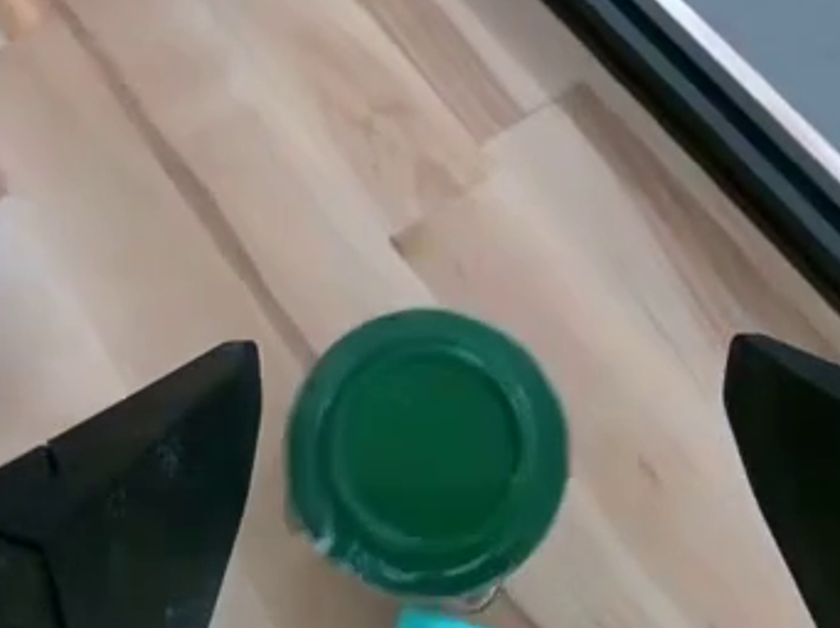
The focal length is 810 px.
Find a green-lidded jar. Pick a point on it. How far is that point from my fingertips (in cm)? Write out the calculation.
Where the fingertips would meet: at (515, 384), depth ≈ 10.9 cm
Green-lidded jar: at (429, 454), depth ≈ 12.3 cm
Forward = object depth - fingertip depth = 12.3 - 10.9 = 1.4 cm
Right of the fingertips ≈ -1.2 cm
Down from the fingertips ≈ 1.3 cm
Total distance = sqrt(forward^2 + right^2 + down^2) = sqrt(1.4^2 + (-1.2)^2 + 1.3^2) = 2.3 cm
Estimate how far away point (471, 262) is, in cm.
25.0
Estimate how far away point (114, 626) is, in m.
0.071
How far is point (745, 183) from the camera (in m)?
0.252
